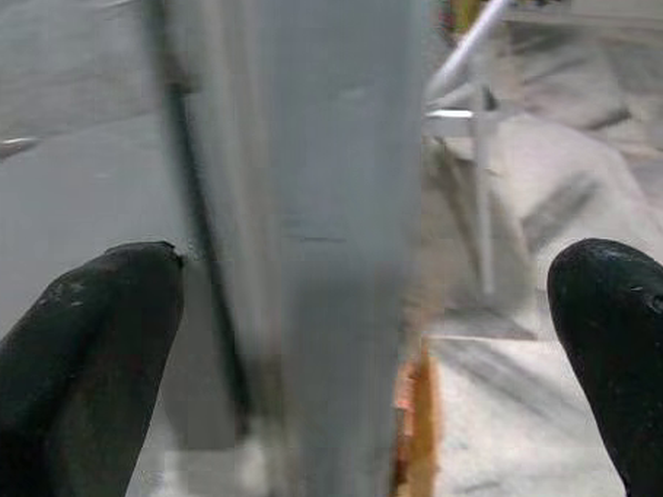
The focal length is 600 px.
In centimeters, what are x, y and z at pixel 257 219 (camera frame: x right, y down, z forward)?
(-1.2, -0.5, 9.9)

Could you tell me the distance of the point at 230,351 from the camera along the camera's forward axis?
5.08 inches

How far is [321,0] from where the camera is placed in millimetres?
77

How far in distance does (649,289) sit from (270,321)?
0.068 meters

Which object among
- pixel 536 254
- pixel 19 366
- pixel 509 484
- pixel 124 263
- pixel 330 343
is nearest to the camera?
pixel 19 366

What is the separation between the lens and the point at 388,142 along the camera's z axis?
94 millimetres

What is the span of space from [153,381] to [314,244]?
35 millimetres

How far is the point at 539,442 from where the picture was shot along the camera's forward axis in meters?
0.890

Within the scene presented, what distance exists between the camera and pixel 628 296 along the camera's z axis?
0.256 feet

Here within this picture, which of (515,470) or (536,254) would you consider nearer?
(515,470)

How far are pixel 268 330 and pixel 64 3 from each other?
68mm

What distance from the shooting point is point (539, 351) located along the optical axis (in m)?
1.004

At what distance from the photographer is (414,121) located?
9.3 cm

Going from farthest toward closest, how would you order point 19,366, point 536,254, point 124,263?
point 536,254
point 124,263
point 19,366

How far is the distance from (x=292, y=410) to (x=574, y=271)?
0.243ft

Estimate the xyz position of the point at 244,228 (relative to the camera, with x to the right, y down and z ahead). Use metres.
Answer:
(-0.015, -0.003, 0.101)

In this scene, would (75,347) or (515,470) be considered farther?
(515,470)

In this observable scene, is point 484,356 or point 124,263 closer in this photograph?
point 124,263

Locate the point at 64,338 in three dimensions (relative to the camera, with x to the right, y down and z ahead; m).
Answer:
(-0.030, 0.010, 0.067)

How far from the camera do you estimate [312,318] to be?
11.8 cm

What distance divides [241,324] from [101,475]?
2.10 inches

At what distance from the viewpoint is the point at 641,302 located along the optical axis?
2.97 inches
